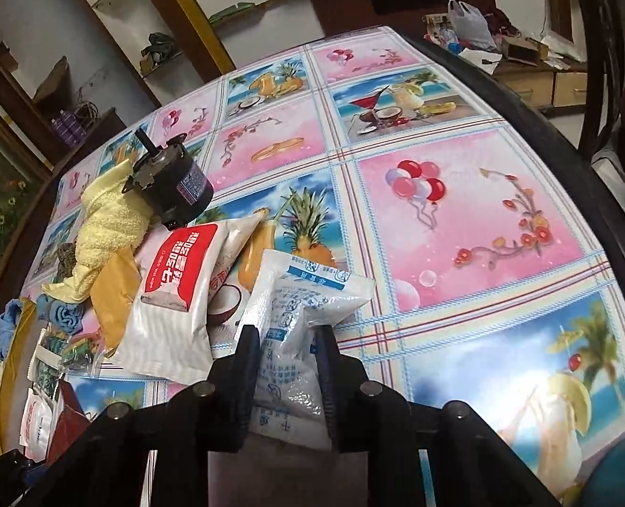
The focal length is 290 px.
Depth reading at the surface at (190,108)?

About 15.9 in

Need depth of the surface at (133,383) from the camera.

About 6.5 in

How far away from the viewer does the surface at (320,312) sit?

About 4.7 in

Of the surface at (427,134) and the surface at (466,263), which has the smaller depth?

The surface at (466,263)

